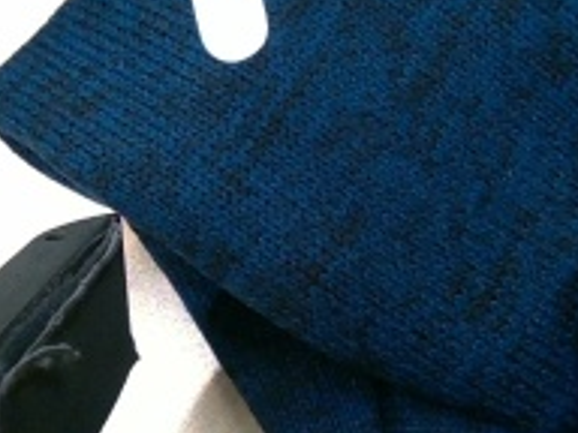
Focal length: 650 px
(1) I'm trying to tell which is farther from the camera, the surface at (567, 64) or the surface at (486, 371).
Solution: surface at (567, 64)
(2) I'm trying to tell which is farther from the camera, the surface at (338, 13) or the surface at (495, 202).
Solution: surface at (338, 13)
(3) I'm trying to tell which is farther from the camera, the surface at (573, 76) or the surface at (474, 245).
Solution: surface at (573, 76)
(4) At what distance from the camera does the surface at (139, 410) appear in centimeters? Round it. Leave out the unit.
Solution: 12
